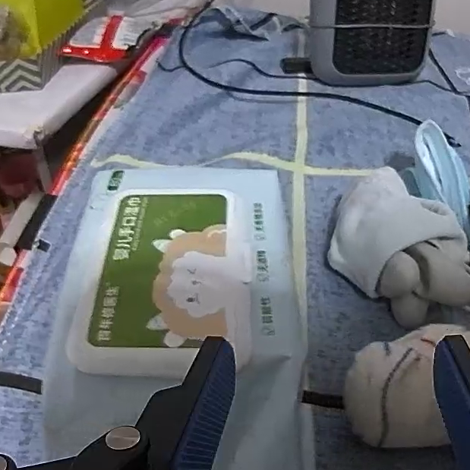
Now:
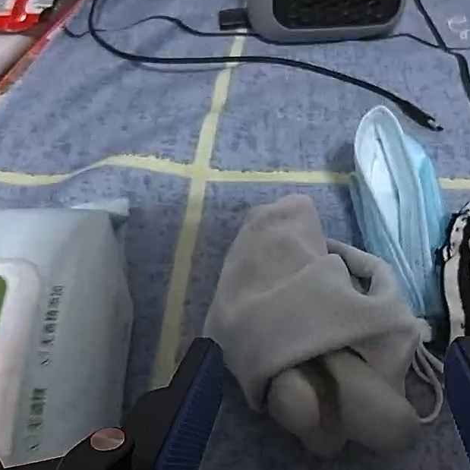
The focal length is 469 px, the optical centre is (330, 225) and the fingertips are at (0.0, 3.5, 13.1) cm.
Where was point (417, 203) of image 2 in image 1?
[455, 179]
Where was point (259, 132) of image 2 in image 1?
[335, 144]
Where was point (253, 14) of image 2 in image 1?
[315, 62]
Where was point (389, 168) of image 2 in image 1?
[434, 161]
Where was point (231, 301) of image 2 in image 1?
[350, 225]
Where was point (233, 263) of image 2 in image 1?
[348, 206]
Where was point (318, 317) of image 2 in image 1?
[412, 223]
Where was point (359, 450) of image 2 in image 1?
[439, 309]
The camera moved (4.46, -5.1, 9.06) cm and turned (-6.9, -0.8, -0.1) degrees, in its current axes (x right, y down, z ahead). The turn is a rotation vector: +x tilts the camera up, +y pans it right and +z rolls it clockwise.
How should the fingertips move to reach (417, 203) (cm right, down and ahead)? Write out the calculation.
Same point in image 1: (455, 179)
Lens distortion: small
Without the rotation = (455, 179) rotated by (6.9, 0.8, 0.1) degrees = (465, 121)
Disparity in y = 121 − 203 = -82 px
Pixels from centre = 121 − 225 = -104 px
Depth = (focal length × move down − pixels from centre × move ahead) / disparity = (469 × (-5.1) − (-104) × 9.06) / (-82) = (-2391.9 − (-942.24)) / (-82) = -1449.66 / (-82) = 17.7 cm
Right of the camera = (x − centre x) × depth / focal length = (417 − 330) × 17.7 / 469 = 3.3 cm
Down from the camera = (y − centre y) × depth / focal length = (203 − 225) × 17.7 / 469 = -0.8 cm
Offset = (right, down, depth) − fingertips = (3.3, -0.8, 17.7) − (0.0, 3.5, 13.1) = (3.3, -4.3, 4.6) cm
If I closed now, would that point be between the fingertips? no
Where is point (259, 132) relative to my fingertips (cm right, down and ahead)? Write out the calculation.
Same point in image 1: (335, 144)
Lens distortion: small
Without the rotation = (335, 144) rotated by (6.9, 0.8, 0.1) degrees = (342, 84)
Disparity in x = 342 − 259 = 83 px
Pixels from centre = 342 − 330 = 12 px
Depth = (focal length × move right − pixels from centre × move ahead) / disparity = (469 × 4.46 − 12 × 9.06) / 83 = (2091.74 − 108.72) / 83 = 1983.02 / 83 = 23.9 cm
Right of the camera ≈ -3.7 cm
Down from the camera ≈ -4.9 cm
Offset = (right, down, depth) − fingertips = (-3.7, -4.9, 23.9) − (0.0, 3.5, 13.1) = (-3.7, -8.4, 10.8) cm
If I closed now, would that point be between the fingertips? no
